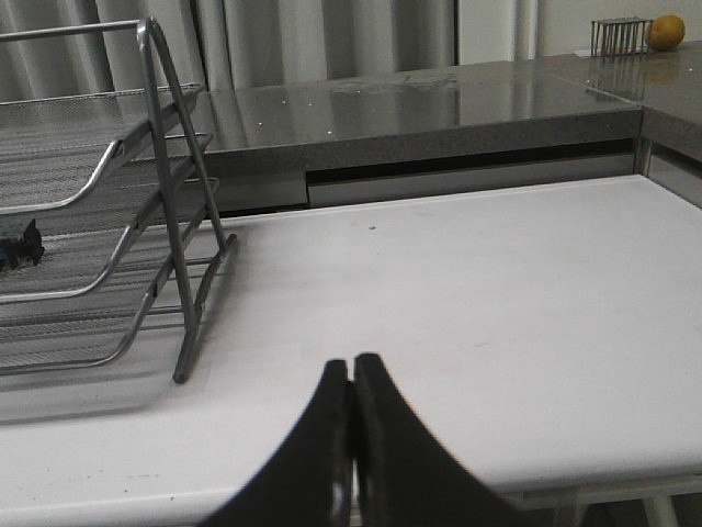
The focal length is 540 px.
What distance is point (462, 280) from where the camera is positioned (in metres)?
0.536

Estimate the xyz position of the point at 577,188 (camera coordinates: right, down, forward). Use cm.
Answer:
(30.7, -8.3, 72.6)

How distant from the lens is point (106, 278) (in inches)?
14.55

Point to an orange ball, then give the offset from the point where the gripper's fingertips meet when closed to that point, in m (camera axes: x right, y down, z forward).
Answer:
(664,31), offset (0.670, -0.498, 1.041)

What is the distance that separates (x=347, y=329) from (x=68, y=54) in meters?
1.155

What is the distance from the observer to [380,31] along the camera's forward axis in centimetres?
127.6

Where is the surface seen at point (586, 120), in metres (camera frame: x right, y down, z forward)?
(0.310, -0.169, 0.707)

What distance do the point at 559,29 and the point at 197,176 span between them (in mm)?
1024

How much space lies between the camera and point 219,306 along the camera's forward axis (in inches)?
20.98

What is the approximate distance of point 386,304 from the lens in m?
0.508

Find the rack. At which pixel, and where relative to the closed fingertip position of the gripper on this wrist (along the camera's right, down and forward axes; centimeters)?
[165,165], offset (-15.3, -10.2, 32.8)

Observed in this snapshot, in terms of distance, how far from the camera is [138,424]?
15.45 inches

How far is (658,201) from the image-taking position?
26.12 inches

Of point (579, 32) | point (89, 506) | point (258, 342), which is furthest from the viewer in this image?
point (579, 32)

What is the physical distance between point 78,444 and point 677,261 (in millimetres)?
546

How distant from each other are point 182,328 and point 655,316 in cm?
41.2

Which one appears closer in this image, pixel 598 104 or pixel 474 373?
pixel 474 373

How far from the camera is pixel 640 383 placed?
1.258ft

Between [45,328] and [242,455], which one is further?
[45,328]
